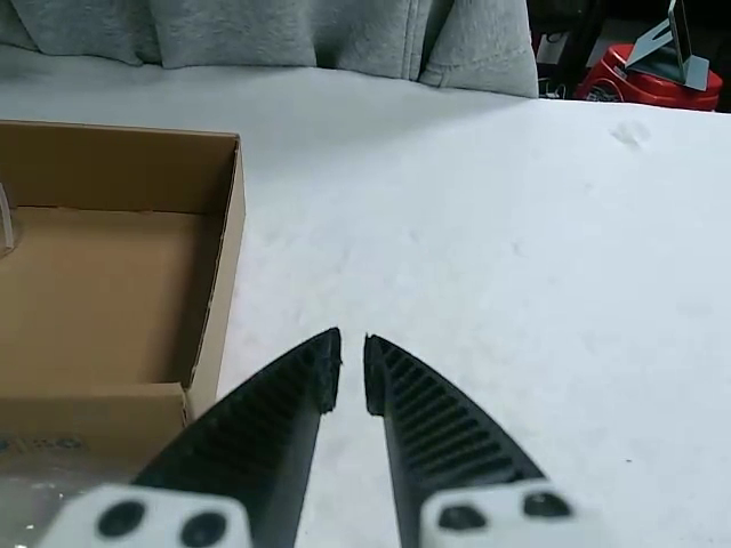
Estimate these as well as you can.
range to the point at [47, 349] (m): 0.220
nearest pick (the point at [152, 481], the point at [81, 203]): point at [152, 481]
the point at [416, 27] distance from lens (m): 0.371
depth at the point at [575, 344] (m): 0.262
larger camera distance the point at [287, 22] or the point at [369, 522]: point at [287, 22]
